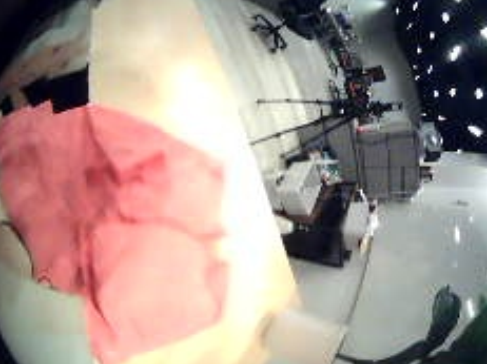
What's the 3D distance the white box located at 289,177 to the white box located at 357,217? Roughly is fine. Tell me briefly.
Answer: Around 640 millimeters, point to point.
